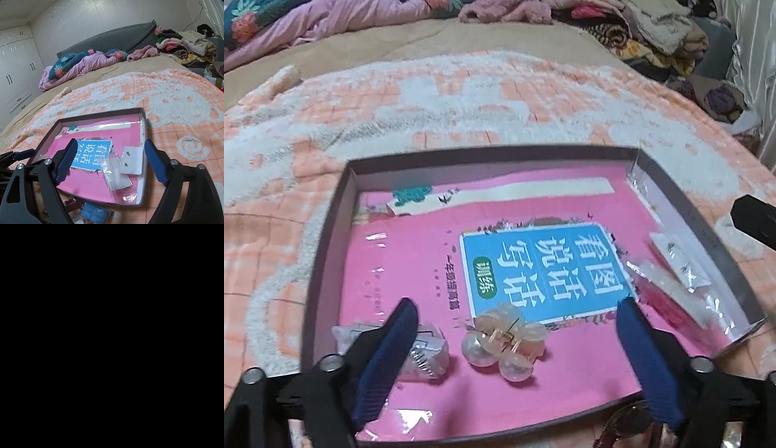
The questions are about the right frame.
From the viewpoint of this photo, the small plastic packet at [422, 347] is 15.1 centimeters away.
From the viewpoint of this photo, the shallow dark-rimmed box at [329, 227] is 19.6 centimeters away.
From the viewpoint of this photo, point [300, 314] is 17.7 centimeters away.
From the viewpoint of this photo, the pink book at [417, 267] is 21.4 centimeters away.
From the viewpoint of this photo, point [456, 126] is 37.3 centimeters away.
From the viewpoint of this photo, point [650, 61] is 131.8 centimeters away.
